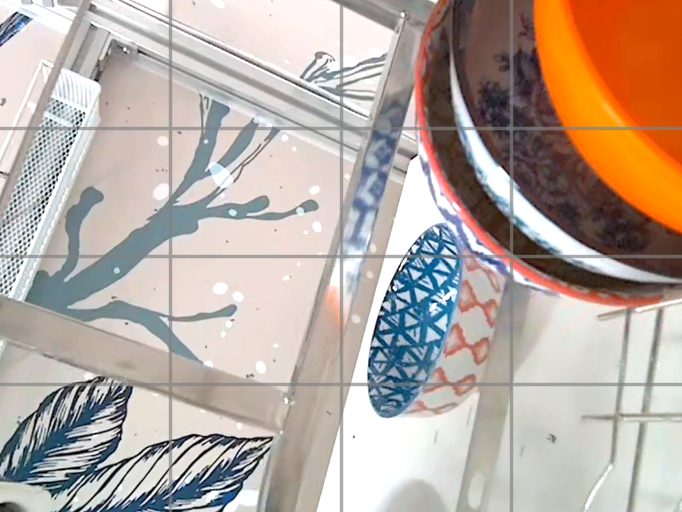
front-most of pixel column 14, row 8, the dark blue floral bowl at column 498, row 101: The dark blue floral bowl at column 498, row 101.
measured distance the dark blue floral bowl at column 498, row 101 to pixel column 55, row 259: 57 cm.
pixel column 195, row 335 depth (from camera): 66 cm.
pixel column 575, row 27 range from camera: 14 cm.
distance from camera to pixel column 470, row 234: 19 cm.
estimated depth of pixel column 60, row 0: 63 cm.
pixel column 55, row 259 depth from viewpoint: 63 cm.
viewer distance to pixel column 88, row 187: 65 cm.
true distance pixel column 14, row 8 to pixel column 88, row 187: 19 cm.
